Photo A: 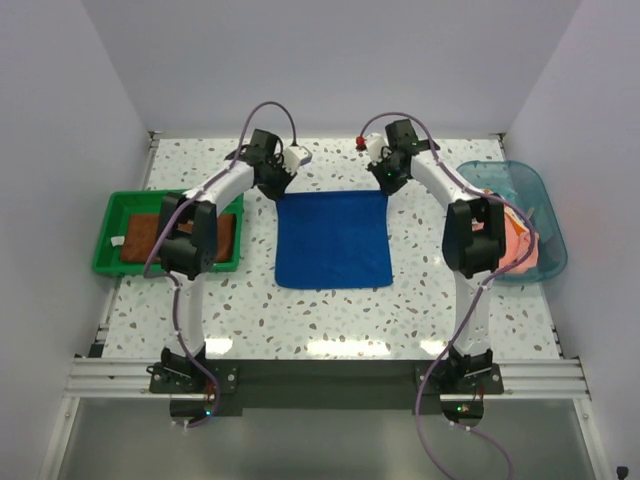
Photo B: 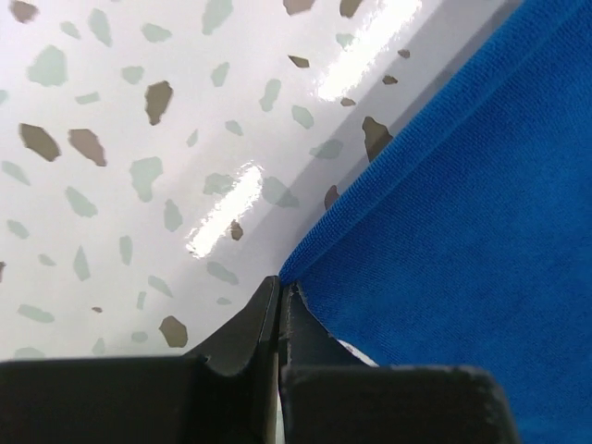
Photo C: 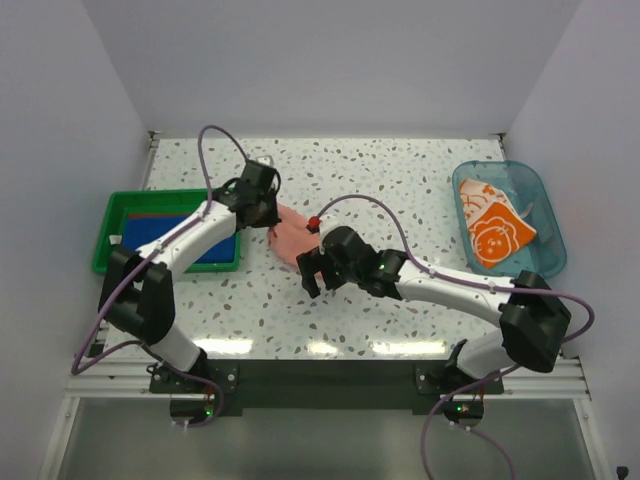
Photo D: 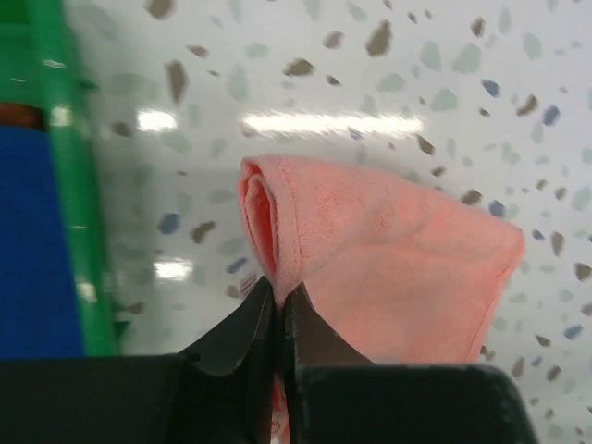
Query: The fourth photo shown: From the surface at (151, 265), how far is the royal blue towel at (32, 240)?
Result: Going straight from the surface at (151, 265) to the royal blue towel at (32, 240) covers 6.9 cm.
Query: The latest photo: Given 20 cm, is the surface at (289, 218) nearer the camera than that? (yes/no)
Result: Yes
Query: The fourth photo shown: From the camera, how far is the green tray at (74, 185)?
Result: The green tray at (74, 185) has a depth from the camera of 16.9 cm.
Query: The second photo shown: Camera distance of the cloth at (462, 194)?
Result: The distance from the camera to the cloth at (462, 194) is 15.9 cm.
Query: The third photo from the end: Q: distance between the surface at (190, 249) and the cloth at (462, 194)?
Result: Between the surface at (190, 249) and the cloth at (462, 194), the distance is 13.0 cm.
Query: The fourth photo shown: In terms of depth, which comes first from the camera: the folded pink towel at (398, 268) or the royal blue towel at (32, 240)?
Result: Comparing the folded pink towel at (398, 268) and the royal blue towel at (32, 240), the smaller distance from the camera belongs to the royal blue towel.
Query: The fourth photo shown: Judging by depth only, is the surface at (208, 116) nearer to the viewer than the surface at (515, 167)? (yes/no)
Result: Yes
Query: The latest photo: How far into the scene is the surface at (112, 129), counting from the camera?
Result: The camera sees the surface at (112, 129) at a depth of 22.3 cm.
